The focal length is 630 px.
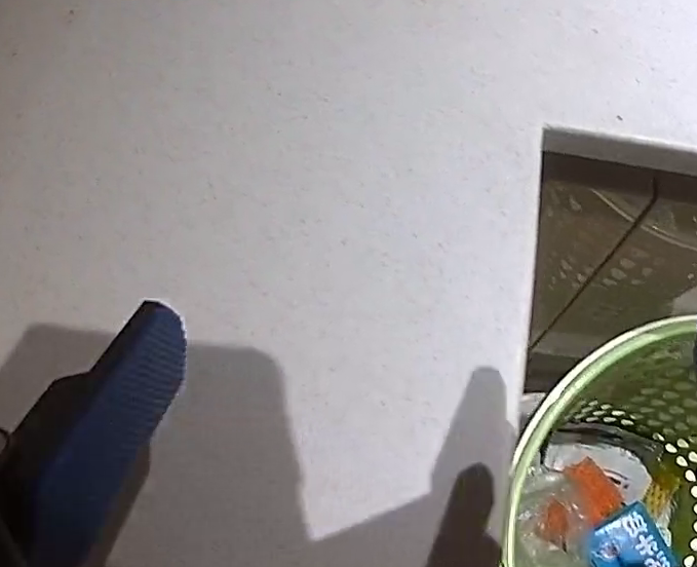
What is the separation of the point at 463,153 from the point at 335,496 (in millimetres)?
128

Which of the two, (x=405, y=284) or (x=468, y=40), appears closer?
(x=405, y=284)

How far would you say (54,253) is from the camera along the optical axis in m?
0.217

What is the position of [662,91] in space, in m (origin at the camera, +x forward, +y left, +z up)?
(0.231, -0.130, 0.076)

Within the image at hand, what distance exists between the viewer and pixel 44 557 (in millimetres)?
73

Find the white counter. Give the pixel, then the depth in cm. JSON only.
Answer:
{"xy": [143, 92], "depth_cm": 24.0}

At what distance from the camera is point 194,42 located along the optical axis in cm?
24.8

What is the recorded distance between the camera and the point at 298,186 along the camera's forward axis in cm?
22.2

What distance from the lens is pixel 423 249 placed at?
212 mm

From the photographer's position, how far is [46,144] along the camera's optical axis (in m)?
0.234

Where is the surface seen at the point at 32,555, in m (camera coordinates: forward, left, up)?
(0.071, 0.042, -0.038)

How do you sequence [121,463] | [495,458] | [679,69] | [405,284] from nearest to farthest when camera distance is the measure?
[121,463] < [495,458] < [405,284] < [679,69]

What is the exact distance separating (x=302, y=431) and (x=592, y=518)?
1.286ft

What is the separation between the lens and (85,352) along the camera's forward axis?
0.670ft

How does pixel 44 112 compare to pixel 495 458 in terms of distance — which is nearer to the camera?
pixel 495 458

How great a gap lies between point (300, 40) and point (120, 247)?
111mm

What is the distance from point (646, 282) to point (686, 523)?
311 mm

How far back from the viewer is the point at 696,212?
0.279 meters
